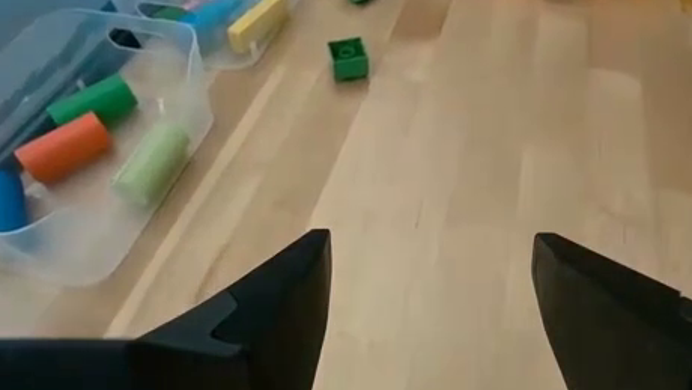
Depth of the point at (50, 82) from the viewer, in cm? 41.0
Measure the point at (304, 294) to the point at (81, 130), straight line. (in cm) 36.9
Need depth of the point at (81, 130) from the camera. (in cm) 38.8
